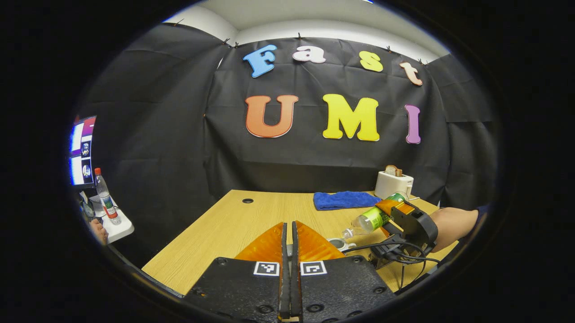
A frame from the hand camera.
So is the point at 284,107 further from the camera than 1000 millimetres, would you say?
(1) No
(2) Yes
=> (1) No
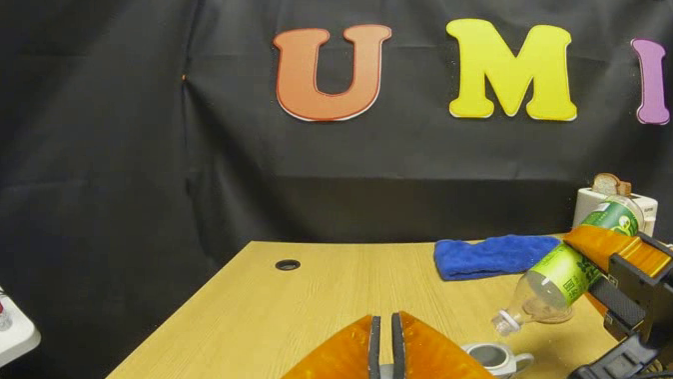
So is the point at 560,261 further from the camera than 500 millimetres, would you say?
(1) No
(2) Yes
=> (1) No
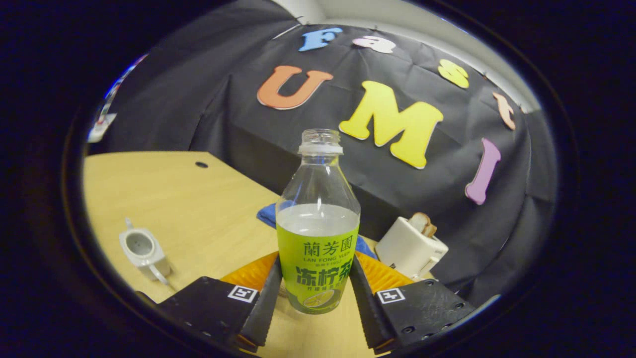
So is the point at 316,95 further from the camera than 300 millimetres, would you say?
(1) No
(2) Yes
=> (2) Yes
